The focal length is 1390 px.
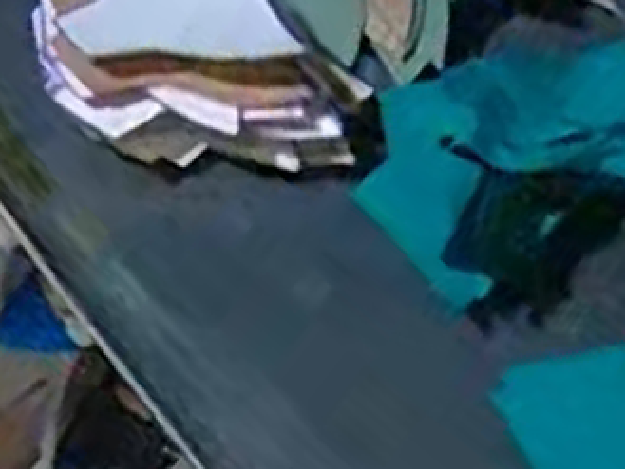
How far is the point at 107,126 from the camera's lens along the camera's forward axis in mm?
391

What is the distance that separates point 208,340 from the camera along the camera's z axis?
15.37 inches

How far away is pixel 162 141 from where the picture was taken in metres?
0.40

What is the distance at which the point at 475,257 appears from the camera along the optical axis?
0.38 meters

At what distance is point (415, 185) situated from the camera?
15.51 inches

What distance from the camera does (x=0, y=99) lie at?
439 mm

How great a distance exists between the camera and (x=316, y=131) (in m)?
0.40

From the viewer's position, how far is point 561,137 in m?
0.38

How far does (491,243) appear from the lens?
1.254ft

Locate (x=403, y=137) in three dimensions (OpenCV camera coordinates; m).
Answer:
(0.026, -0.028, 0.401)
